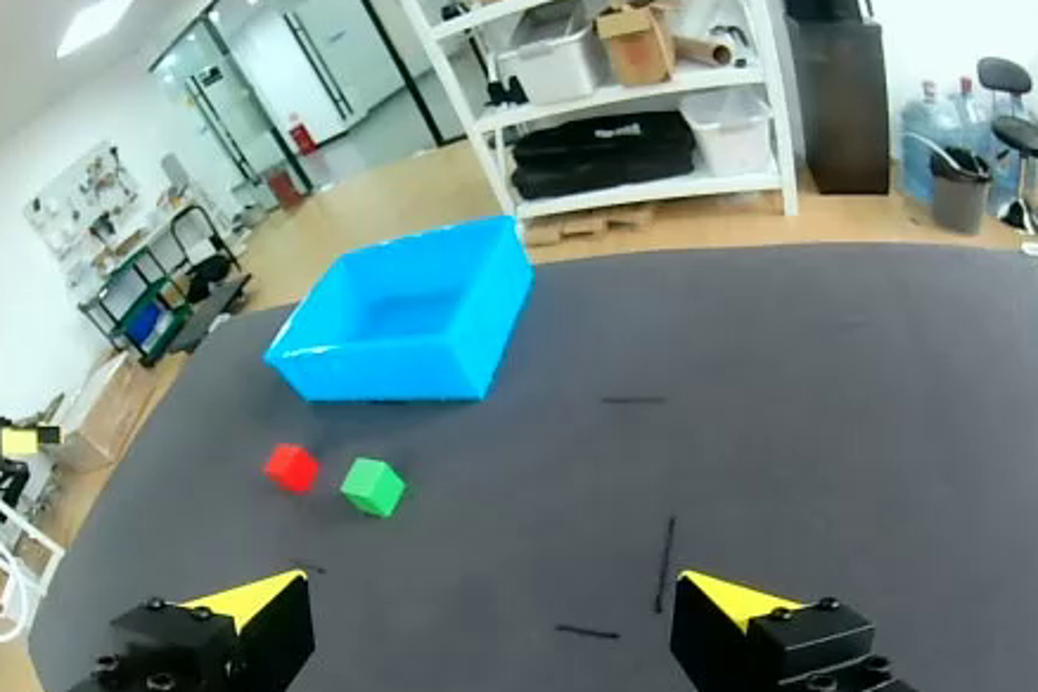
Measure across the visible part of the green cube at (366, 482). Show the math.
True span ≈ 4.6 cm
Opposite edges: (346, 473), (402, 500)
Apparent span = √((402 - 346)² + (500 - 473)²) = 62 px
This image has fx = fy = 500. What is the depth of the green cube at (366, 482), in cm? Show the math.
Distance = focal length · true span / apparent span = 500 · 4.6 / 62 = 37.1 cm
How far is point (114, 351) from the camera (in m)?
3.298
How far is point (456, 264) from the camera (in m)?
0.495
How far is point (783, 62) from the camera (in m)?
1.366
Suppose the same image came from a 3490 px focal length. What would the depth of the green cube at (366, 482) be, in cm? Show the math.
Distance = focal length · true span / apparent span = 3490 · 4.6 / 62 = 258.9 cm
